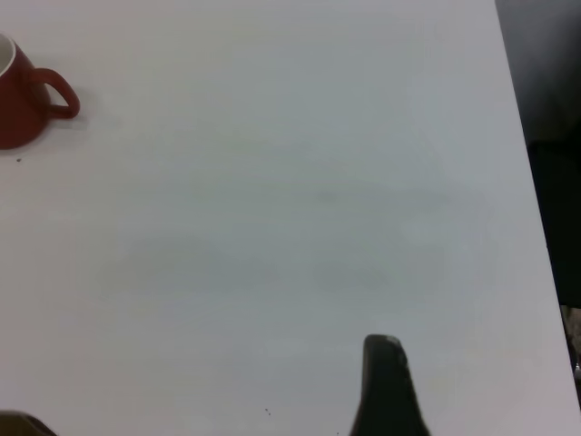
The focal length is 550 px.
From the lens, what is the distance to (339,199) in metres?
0.55

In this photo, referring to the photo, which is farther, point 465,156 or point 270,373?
point 465,156

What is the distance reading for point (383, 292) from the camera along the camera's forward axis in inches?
19.74

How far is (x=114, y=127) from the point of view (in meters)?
0.59

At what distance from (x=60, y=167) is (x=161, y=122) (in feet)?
0.37

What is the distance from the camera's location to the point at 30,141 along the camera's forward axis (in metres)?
0.58

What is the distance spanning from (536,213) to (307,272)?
23.2cm

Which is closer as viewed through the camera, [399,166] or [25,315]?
[25,315]

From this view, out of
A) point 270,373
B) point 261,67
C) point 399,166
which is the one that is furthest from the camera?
point 261,67

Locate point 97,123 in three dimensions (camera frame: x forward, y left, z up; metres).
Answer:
(0.592, 0.200, 0.106)

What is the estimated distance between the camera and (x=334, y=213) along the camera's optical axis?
1.771 feet

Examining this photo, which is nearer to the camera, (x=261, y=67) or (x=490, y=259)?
(x=490, y=259)

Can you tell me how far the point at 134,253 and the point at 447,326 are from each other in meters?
0.29

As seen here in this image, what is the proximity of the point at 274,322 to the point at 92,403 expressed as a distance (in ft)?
0.54

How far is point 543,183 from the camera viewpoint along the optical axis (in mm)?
950

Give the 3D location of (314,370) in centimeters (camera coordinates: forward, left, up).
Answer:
(46.8, -2.4, -12.5)

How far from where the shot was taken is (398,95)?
611mm

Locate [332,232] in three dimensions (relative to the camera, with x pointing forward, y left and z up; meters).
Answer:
(0.530, -0.045, -0.010)

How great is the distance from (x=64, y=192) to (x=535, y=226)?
18.09 inches

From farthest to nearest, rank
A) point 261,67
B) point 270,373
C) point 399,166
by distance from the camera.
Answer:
point 261,67 > point 399,166 > point 270,373

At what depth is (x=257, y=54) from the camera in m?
0.64

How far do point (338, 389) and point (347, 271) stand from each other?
0.11 m

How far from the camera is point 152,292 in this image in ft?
1.64
